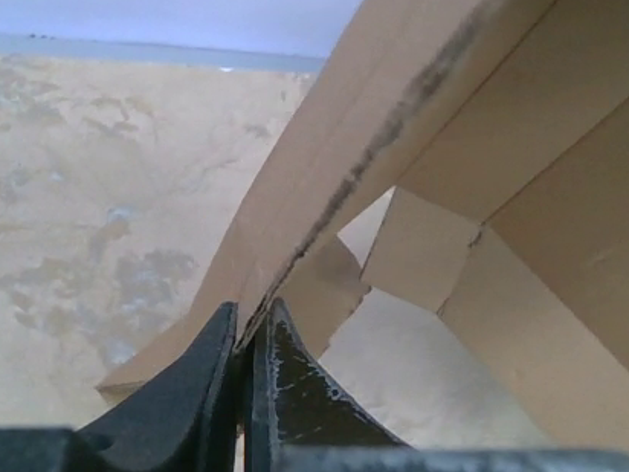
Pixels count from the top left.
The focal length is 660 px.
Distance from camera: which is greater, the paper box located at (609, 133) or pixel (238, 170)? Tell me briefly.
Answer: My answer is pixel (238, 170).
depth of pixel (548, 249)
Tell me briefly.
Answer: Roughly 0.359 m from the viewpoint.
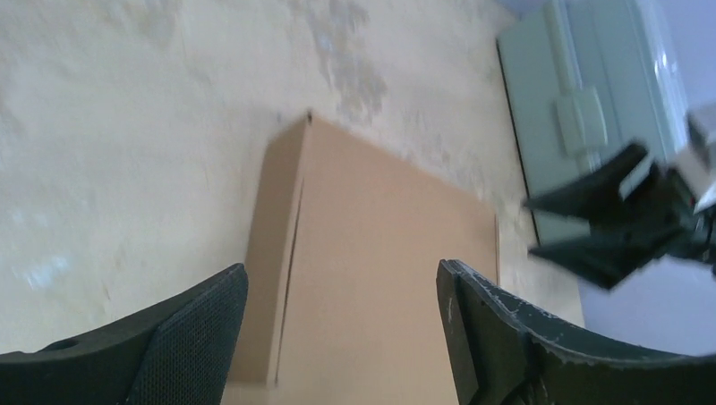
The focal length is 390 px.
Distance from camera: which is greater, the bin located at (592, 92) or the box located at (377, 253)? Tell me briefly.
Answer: My answer is the bin.
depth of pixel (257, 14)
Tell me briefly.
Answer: Roughly 0.339 m from the viewpoint.
